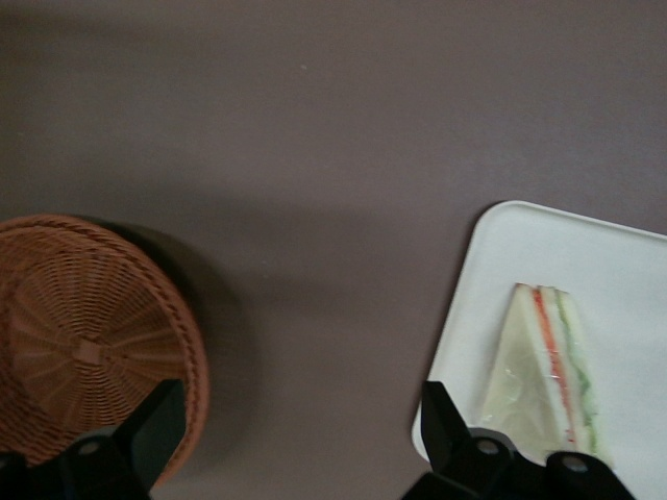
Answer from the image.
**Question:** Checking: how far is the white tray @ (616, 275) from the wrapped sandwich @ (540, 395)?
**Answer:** about 12.5 centimeters

